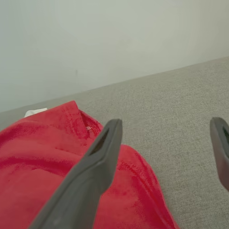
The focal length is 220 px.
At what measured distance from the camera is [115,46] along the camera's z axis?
1.906 ft

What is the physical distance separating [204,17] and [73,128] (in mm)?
441

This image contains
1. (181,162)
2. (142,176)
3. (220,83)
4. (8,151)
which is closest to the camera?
(142,176)

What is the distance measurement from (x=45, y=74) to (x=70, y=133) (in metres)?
0.398

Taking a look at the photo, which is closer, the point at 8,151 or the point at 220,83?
the point at 8,151

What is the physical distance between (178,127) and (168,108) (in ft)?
0.161

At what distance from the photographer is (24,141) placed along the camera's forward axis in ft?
0.820

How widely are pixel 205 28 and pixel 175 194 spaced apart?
19.07 inches

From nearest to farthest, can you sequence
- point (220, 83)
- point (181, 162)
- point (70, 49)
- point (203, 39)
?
1. point (181, 162)
2. point (220, 83)
3. point (203, 39)
4. point (70, 49)

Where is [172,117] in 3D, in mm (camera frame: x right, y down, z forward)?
(75, 3, 282)

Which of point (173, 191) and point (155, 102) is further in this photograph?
point (155, 102)

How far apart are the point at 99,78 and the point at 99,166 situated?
0.551 metres

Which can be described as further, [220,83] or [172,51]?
[172,51]

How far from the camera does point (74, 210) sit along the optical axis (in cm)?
7.1

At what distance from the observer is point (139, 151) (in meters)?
0.249

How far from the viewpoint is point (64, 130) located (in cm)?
28.2

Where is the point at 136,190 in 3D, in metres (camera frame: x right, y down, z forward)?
(0.017, 0.062, 0.178)

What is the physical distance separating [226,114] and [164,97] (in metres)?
0.107

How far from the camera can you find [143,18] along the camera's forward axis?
541 mm

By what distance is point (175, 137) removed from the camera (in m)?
0.247

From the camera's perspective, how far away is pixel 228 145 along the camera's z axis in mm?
82

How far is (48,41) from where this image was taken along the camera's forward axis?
59.5 centimetres

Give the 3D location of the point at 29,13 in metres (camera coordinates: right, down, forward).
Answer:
(-0.188, -0.231, 0.570)
